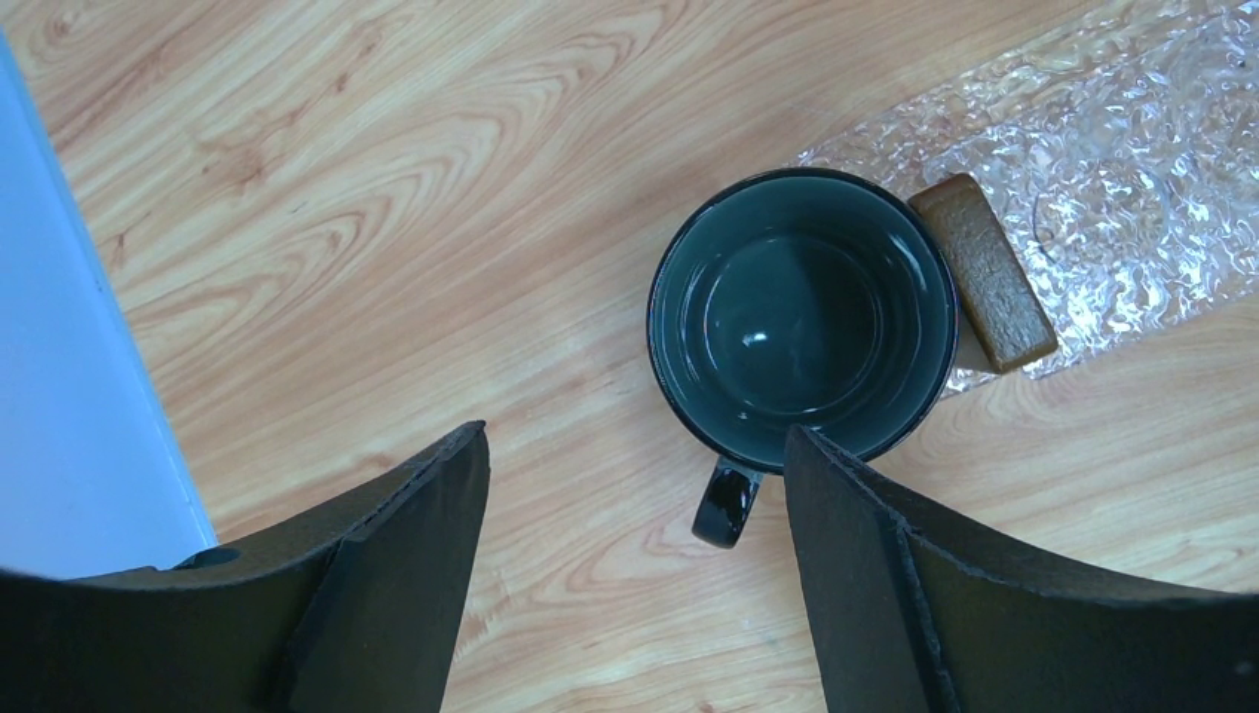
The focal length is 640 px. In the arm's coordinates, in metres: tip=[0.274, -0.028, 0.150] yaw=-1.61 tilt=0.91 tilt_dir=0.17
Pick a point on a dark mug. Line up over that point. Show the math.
Dark mug: at (806, 305)
Spot straight below the gripper: (674, 418)
Gap right in the picture ≈ 0.039 m
Gap up in the picture ≈ 0.042 m
Picture right, in the arm's axes = (cos(yaw), sin(yaw)) = (cos(-1.61), sin(-1.61)) = (-0.039, -0.999)
Picture up, in the arm's axes = (-sin(yaw), cos(yaw)) = (0.999, -0.039)
Move = gap right · picture right + gap up · picture up = 0.039 · (-0.039, -0.999) + 0.042 · (0.999, -0.039) = (0.040, -0.041) m
New position = tip + move = (0.274, -0.028) + (0.040, -0.041) = (0.314, -0.069) m
Length of the move = √(0.040² + (-0.041)²) = 0.057 m
Lined up before moving (within 0.02 m)? 0.057 ≥ 0.02, so no
